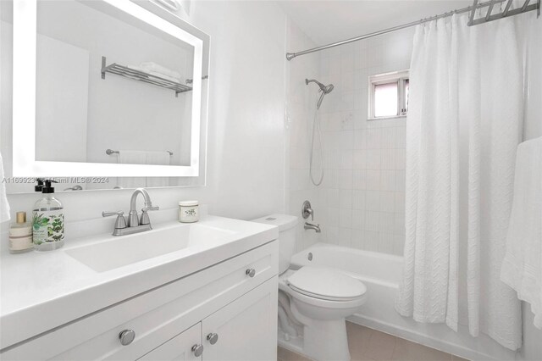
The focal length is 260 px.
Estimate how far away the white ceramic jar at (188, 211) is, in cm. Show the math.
Edge pixels: (189, 200), (189, 222)
Real size ≈ 10.8 cm
Size in pixels = 222 − 200 = 22 px
Depth = focal length × real size / size in pixels = 260 × 10.8 / 22 = 127.6 cm
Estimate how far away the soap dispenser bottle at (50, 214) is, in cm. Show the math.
Edge pixels: (48, 179), (48, 250)
Real size ≈ 21.9 cm
Size in pixels = 250 − 179 = 71 px
Depth = focal length × real size / size in pixels = 260 × 21.9 / 71 = 80.2 cm
